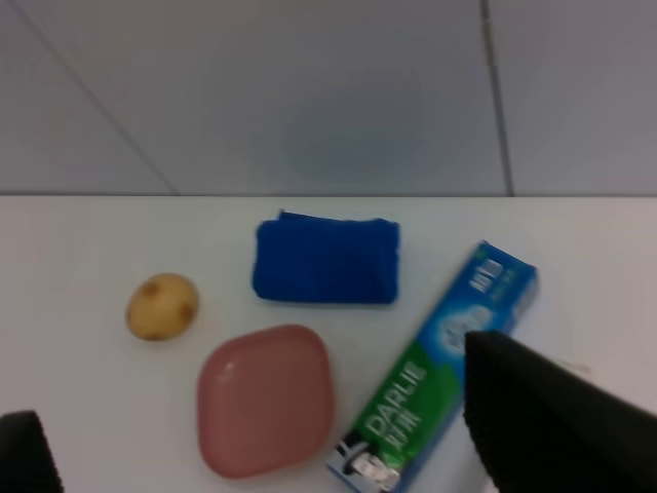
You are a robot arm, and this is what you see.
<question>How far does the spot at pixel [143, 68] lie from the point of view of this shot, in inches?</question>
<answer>About 22.8 in</answer>
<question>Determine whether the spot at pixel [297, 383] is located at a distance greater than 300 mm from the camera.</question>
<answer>Yes</answer>
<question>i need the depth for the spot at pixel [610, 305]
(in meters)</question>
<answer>About 0.561 m</answer>
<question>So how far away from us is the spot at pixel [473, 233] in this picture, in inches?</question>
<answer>About 26.1 in</answer>
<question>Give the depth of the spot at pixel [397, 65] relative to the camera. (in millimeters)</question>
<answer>About 507 mm</answer>
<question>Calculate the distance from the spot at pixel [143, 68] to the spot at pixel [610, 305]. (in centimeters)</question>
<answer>About 47.9 cm</answer>
